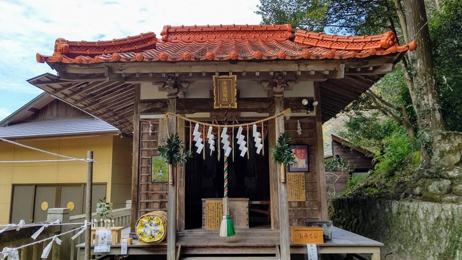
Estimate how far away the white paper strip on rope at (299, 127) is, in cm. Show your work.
Opposite edges: (298, 120), (298, 135)
Real size ≈ 31.4 cm
Size in pixels = 135 − 120 = 15 px
Focal length ≈ 290 px
Depth = focal length × real size ÷ size in pixels = 290 × 31.4 ÷ 15 = 607.1 cm
